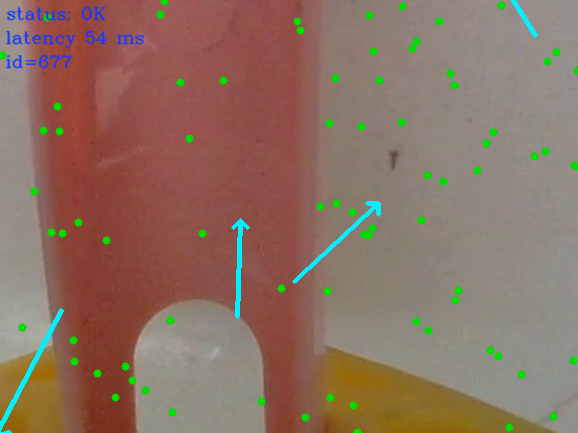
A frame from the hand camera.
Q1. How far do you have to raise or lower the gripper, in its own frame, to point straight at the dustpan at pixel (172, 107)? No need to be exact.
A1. 42 mm up

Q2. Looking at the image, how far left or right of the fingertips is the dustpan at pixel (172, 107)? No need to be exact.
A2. 4 mm to the left

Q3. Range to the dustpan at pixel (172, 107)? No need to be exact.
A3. 70 mm

